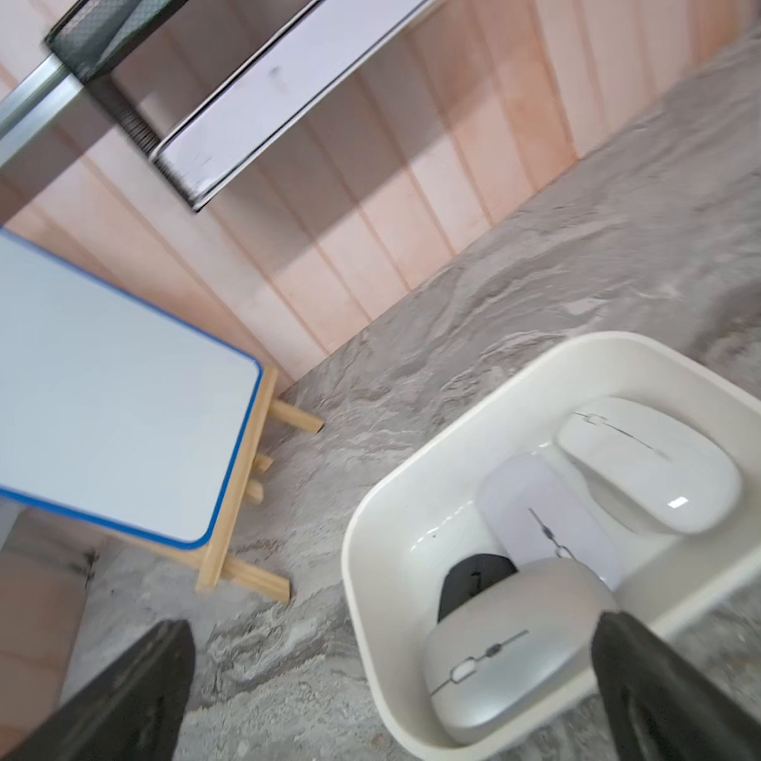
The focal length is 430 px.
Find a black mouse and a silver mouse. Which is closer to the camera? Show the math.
Black mouse: pixel (478, 572), depth: about 28.1 cm
Silver mouse: pixel (508, 645), depth: about 21.3 cm
Comparison: 21.3 < 28.1
Closer: silver mouse
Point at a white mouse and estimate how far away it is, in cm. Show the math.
Pixel: (664, 479)
Edge pixels: (611, 512), (682, 423)
Size in pixels = sqrt((682 - 611)^2 + (512 - 423)^2) = 114 px
Physical size: about 6.7 cm
Distance = focal length * physical size / size in pixels = 430 * 6.7 / 114 = 25.3 cm
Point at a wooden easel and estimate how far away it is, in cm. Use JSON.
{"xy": [216, 564], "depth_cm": 33.2}
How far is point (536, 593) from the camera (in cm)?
22.5
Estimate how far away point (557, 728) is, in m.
0.229
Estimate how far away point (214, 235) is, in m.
0.503
